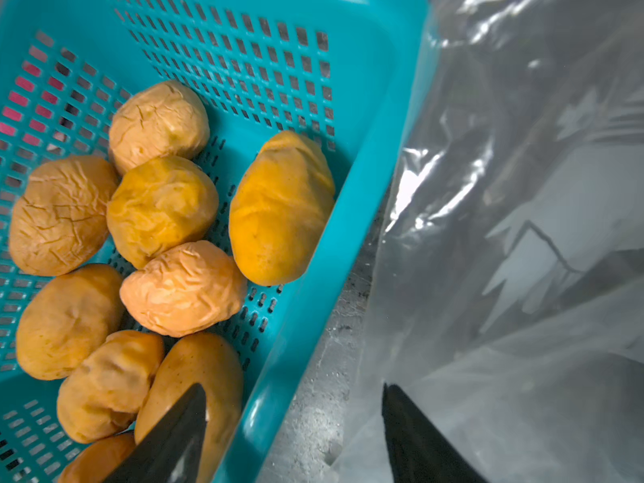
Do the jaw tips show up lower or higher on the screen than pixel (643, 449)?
Higher.
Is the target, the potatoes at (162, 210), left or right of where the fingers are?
left
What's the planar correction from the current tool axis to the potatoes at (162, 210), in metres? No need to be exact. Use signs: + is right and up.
-0.09, 0.03
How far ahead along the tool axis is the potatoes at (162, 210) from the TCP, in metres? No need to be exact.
0.10
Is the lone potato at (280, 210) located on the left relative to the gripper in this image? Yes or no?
Yes.
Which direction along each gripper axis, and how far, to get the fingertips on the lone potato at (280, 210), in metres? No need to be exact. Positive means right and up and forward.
-0.01, 0.04, 0.07
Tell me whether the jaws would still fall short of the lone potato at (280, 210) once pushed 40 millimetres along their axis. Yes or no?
Yes.
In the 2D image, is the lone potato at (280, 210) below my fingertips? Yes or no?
No.
